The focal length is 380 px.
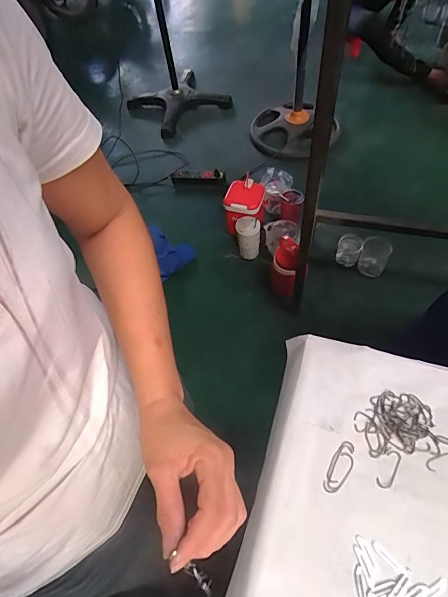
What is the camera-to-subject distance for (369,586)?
0.360 metres

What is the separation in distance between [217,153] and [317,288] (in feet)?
3.475

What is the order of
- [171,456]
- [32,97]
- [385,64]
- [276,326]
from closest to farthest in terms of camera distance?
[32,97] → [171,456] → [276,326] → [385,64]

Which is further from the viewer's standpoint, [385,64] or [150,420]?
[385,64]

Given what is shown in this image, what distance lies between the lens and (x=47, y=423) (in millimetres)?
295

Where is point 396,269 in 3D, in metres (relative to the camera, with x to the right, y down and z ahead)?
(0.681, -0.116, 1.494)

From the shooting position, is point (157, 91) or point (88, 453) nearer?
point (88, 453)

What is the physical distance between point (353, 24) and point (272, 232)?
3.918 ft

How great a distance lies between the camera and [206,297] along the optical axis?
1522mm

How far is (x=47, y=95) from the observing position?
0.247m

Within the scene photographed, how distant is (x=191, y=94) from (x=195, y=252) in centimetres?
120.1

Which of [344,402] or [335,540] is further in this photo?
[344,402]

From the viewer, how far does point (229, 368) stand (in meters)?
1.296

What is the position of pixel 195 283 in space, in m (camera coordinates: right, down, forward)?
(-0.118, -0.064, 1.570)

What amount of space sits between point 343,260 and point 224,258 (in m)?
0.486

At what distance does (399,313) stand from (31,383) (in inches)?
52.44

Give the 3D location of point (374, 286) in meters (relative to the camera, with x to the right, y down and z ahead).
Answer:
(0.582, -0.048, 1.465)

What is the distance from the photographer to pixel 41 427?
0.290 m

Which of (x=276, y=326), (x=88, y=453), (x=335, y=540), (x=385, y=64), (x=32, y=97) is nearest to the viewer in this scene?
(x=32, y=97)

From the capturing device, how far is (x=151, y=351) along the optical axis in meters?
0.348

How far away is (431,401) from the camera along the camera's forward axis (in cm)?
44.4

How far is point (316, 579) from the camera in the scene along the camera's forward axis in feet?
1.207

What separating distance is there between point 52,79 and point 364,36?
103.26 inches
